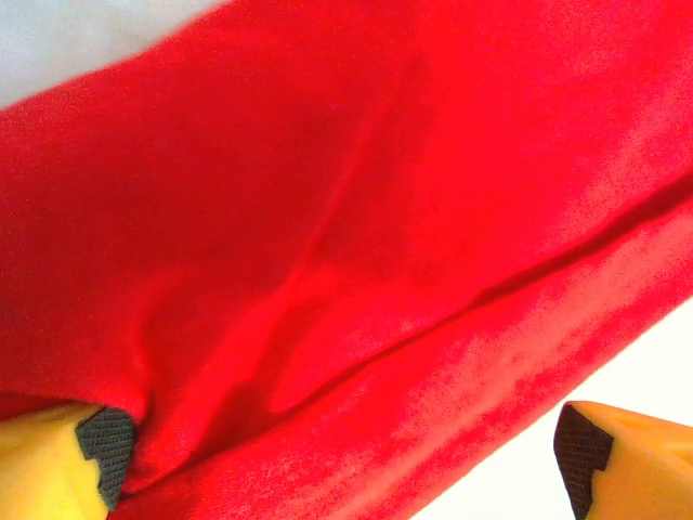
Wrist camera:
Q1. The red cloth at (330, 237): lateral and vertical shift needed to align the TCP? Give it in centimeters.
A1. Left 0 centimetres, up 3 centimetres.

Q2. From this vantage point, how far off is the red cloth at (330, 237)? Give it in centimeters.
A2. 11 centimetres.

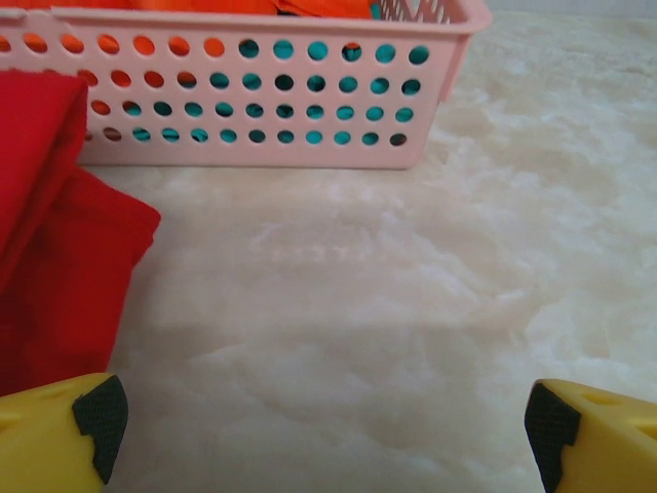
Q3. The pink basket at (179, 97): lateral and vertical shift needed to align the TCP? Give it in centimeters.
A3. Left 7 centimetres, up 5 centimetres.

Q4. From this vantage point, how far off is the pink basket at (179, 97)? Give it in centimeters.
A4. 19 centimetres.

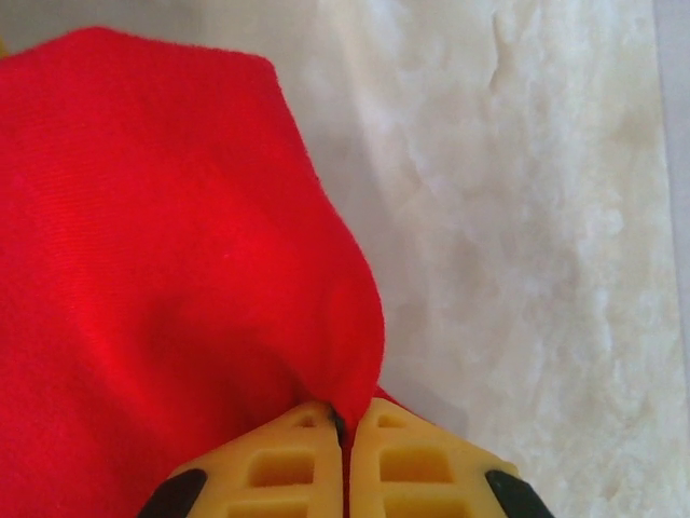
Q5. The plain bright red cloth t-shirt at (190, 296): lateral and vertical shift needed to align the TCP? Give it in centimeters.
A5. Left 4 centimetres, up 2 centimetres.

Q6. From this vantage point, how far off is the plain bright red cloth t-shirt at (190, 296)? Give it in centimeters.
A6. 11 centimetres.

